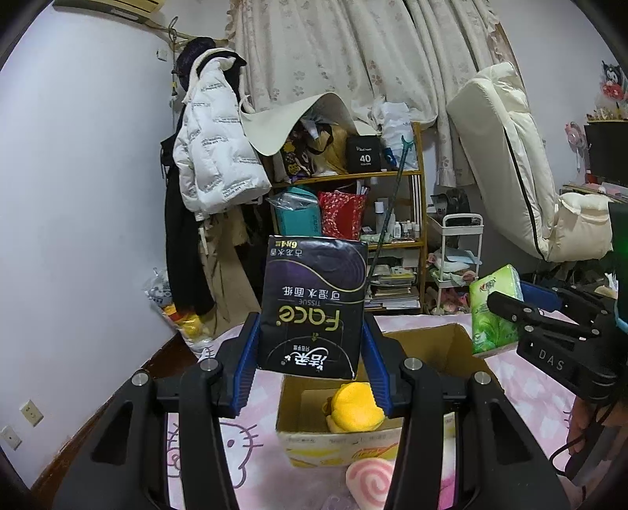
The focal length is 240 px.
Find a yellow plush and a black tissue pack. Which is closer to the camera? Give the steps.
Yellow plush: at (355, 408), depth: about 25.9 cm
Black tissue pack: at (314, 307), depth: about 10.1 cm
Comparison: 10.1 < 25.9
Closer to the camera: black tissue pack
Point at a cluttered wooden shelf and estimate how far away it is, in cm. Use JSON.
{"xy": [353, 219], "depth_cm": 104.8}
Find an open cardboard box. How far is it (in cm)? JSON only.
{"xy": [416, 345], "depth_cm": 30.5}
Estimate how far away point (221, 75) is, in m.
0.808
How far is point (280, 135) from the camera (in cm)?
81.1
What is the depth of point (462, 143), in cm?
93.9
